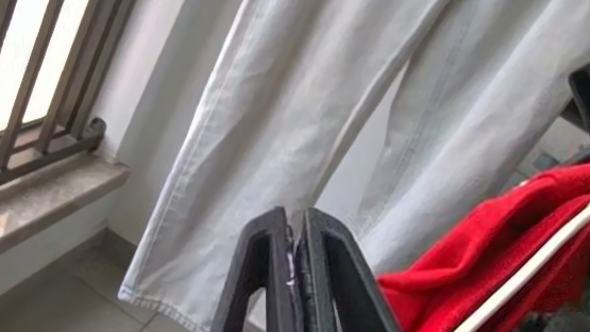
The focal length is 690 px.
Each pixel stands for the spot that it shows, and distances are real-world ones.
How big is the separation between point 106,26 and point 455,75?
2.623 feet

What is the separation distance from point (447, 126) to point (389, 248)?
156mm

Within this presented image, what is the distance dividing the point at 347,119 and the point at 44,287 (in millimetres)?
956

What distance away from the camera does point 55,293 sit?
151.4cm

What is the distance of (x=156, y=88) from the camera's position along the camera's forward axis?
1.526 metres

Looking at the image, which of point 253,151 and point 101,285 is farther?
point 101,285

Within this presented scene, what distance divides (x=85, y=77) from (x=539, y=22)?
95.5cm

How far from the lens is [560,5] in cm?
75.4

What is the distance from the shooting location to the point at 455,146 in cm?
79.8

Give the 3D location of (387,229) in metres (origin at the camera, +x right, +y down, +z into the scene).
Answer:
(0.110, 0.078, 0.844)

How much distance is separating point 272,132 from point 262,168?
4.9 cm

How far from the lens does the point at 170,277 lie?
97.9 centimetres

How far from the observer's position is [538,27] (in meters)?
0.761

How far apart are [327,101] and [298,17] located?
106 mm

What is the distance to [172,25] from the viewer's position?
1.425m

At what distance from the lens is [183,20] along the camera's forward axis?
4.754 ft

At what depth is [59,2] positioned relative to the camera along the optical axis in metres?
1.145

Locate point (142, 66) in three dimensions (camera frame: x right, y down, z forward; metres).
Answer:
(-0.321, -0.206, 1.464)

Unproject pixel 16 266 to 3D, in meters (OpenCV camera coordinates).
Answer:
(-0.552, 0.197, 1.310)

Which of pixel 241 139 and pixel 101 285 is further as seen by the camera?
pixel 101 285
